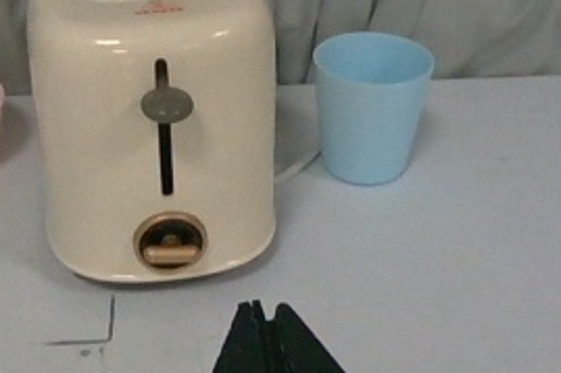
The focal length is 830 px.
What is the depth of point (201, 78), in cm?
40.4
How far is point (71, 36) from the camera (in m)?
0.402
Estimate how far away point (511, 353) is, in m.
0.425
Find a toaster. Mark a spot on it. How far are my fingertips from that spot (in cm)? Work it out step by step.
Where the fingertips would meet: at (228, 319), depth ≈ 10.0 cm
Toaster: at (151, 80), depth ≈ 39.9 cm
Ahead = object depth − fingertip depth = 39.9 − 10.0 = 29.9 cm
Right of the fingertips ≈ -1.4 cm
Down from the fingertips ≈ -4.8 cm
Distance = √(ahead² + right² + down²) = √(29.9² + (-1.4)² + (-4.8)²) = 30.3 cm
